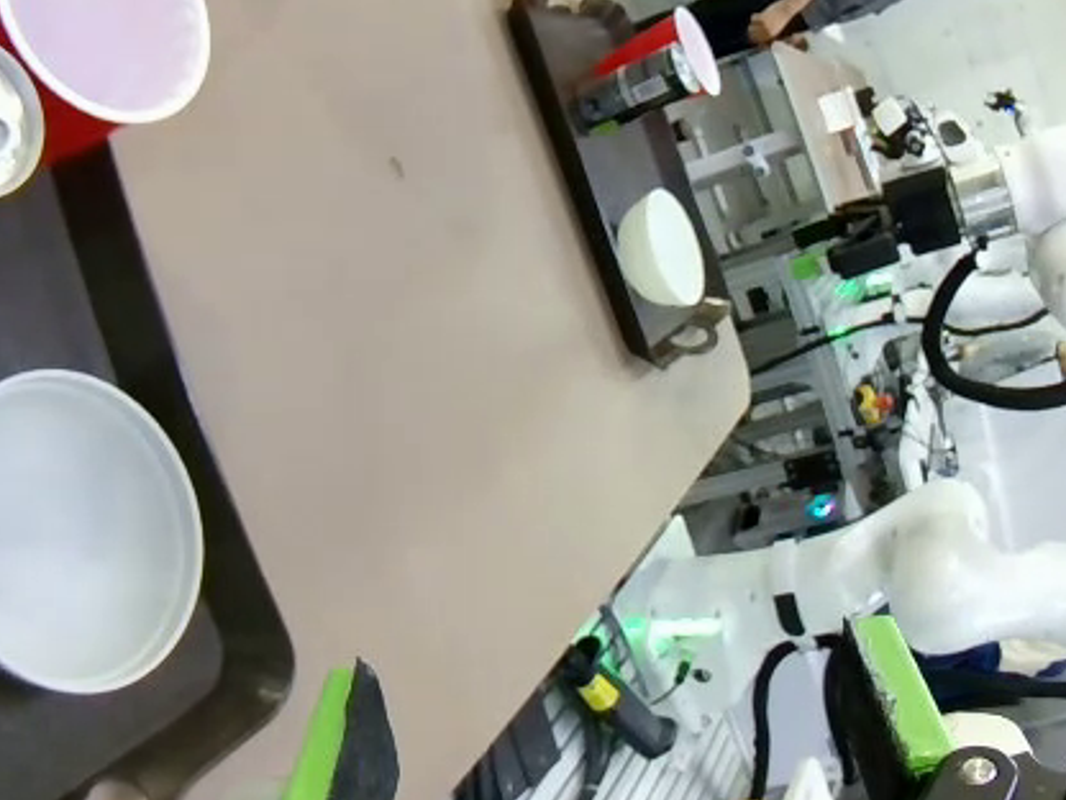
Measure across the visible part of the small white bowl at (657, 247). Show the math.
Real size ≈ 11.3 cm
Opposite edges: (641, 199), (677, 306)
Size in pixels = √((677 − 641)² + (306 − 199)²) = 113 px
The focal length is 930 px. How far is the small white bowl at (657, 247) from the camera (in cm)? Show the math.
Distance = focal length × real size ÷ size in pixels = 930 × 11.3 ÷ 113 = 93.0 cm
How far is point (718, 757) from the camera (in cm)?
111.1
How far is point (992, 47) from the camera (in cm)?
394.6
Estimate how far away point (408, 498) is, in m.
0.559
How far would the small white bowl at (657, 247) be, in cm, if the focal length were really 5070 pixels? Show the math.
Distance = focal length × real size ÷ size in pixels = 5070 × 11.3 ÷ 113 = 507.0 cm
